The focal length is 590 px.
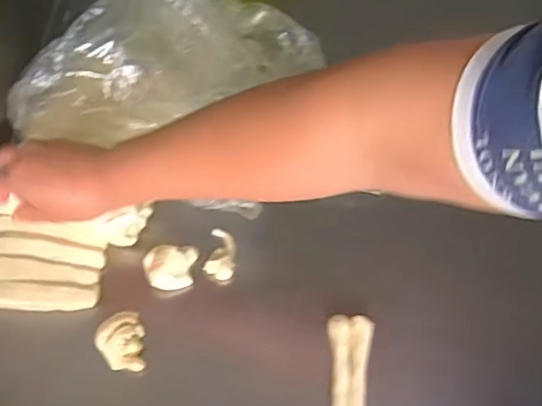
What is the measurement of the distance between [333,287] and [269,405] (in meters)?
0.125

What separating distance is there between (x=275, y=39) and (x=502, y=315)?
38.4cm

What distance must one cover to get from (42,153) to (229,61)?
0.712 feet

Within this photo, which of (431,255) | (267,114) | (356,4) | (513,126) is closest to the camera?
(513,126)

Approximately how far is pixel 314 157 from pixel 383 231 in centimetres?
22.3

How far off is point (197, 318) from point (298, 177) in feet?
0.724

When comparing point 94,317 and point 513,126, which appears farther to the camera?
point 94,317

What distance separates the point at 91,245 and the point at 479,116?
393 mm

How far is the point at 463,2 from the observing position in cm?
118.7

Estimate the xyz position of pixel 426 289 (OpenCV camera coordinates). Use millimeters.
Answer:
(141, 81, 546)

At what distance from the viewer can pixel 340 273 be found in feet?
1.822

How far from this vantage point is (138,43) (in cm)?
59.0

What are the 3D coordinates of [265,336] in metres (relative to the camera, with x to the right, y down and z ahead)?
(-0.006, 0.124, 0.533)

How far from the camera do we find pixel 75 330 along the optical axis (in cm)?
52.7

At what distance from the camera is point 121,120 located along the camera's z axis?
58.7 cm

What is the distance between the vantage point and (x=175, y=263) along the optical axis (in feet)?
1.778

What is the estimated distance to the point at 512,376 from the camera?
51.1 cm

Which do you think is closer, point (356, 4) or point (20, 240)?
point (20, 240)

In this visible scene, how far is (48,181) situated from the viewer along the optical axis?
45.0 centimetres

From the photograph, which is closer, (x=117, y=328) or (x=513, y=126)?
(x=513, y=126)

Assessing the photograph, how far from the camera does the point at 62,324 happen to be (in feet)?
1.733

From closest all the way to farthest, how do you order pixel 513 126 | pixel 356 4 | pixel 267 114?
1. pixel 513 126
2. pixel 267 114
3. pixel 356 4

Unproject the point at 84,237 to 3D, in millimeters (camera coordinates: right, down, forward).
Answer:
(-182, 34, 558)
